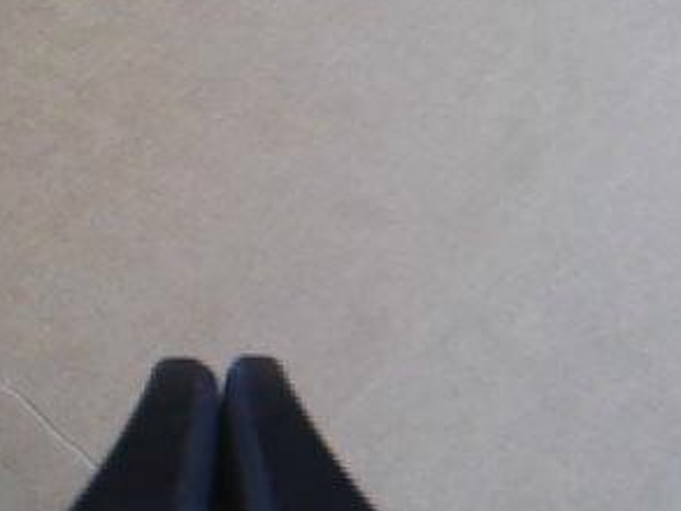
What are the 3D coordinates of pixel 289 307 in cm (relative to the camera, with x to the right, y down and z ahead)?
(-1.3, 1.3, 28.3)

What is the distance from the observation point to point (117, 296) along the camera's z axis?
11.15 inches

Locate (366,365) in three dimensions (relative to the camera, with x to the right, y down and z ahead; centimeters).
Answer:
(0.6, 2.6, 27.6)

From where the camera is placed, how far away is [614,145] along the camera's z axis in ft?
1.015

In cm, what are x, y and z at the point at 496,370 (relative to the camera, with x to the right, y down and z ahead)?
(3.5, 2.6, 27.7)

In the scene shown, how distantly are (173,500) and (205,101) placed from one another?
0.234m

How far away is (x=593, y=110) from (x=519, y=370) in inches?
3.14

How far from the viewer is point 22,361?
273 mm

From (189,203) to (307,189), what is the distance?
0.102ft

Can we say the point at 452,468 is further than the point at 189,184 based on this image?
No

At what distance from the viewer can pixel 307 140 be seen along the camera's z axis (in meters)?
0.308

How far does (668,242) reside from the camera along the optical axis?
11.61 inches

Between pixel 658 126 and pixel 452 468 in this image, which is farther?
pixel 658 126

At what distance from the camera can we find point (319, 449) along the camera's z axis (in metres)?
0.101

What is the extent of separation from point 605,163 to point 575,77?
2.9 cm

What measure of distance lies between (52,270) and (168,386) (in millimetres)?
185

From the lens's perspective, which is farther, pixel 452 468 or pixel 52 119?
pixel 52 119

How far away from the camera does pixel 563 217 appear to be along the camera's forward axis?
298mm

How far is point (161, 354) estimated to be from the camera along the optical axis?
10.86 inches

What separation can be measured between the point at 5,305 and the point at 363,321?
0.290 feet

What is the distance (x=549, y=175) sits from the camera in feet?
0.998
